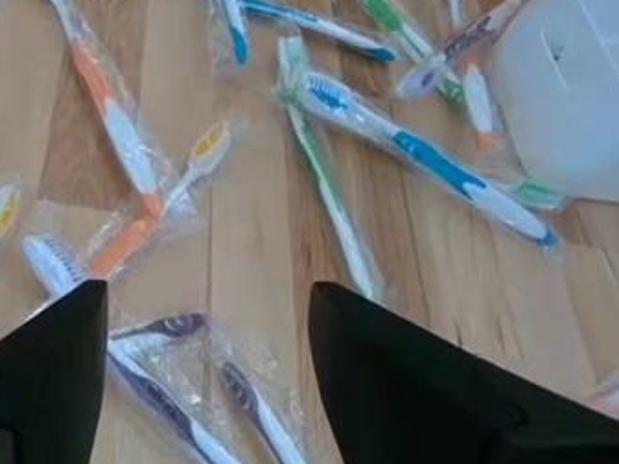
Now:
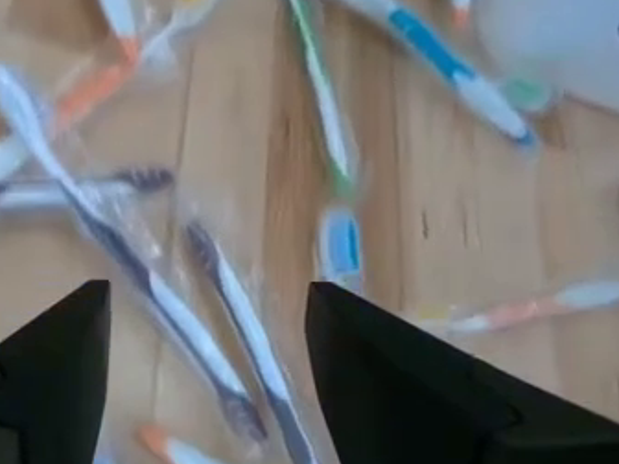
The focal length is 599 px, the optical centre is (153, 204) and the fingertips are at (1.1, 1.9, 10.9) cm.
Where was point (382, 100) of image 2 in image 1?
[397, 217]
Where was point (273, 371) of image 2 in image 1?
out of view
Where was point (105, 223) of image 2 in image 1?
[144, 375]
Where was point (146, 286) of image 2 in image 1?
[188, 432]
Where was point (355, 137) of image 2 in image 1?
[375, 258]
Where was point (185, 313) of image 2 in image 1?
[228, 458]
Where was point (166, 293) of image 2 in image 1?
[208, 439]
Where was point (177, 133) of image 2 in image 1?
[205, 277]
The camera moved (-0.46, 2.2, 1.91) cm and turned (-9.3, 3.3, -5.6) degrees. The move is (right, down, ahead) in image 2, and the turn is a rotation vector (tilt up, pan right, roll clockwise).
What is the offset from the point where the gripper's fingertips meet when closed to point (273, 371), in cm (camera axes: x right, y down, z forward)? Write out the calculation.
Same point in image 1: out of view, so can't triangulate
Estimated depth ≈ 24.3 cm
Right of the camera = (x − centre x) × depth / focal length = (273 − 153) × 24.3 / 599 = 4.9 cm
Down from the camera = (y − centre y) × depth / focal length = (371 − 204) × 24.3 / 599 = 6.8 cm
From the fingertips = (right, down, depth) − fingertips = (4.9, 6.8, 24.3) − (1.1, 1.9, 10.9) = (3.8, 4.9, 13.4) cm
Would closing now pinch that exact spot? no
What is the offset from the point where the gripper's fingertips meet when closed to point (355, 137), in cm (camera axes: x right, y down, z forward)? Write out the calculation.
Same point in image 1: (375, 258)
Lens distortion: small
Corrected for the turn = (375, 258) rotated by (9.3, -3.3, 5.6) degrees = (334, 180)
Shift in y = 180 − 137 = 43 px
Pixels from centre = 180 − 204 = -24 px
Depth = (focal length × move down − pixels from centre × move ahead) / shift = (599 × 2.2 − (-24) × 1.91) / 43 = (1317.8 − (-45.84)) / 43 = 1363.64 / 43 = 31.7 cm
Right of the camera = (x − centre x) × depth / focal length = (355 − 153) × 31.7 / 599 = 10.7 cm
Down from the camera = (y − centre y) × depth / focal length = (137 − 204) × 31.7 / 599 = -3.5 cm
From the fingertips = (right, down, depth) − fingertips = (10.7, -3.5, 31.7) − (1.1, 1.9, 10.9) = (9.6, -5.4, 20.8) cm
Would closing now pinch that exact spot? no
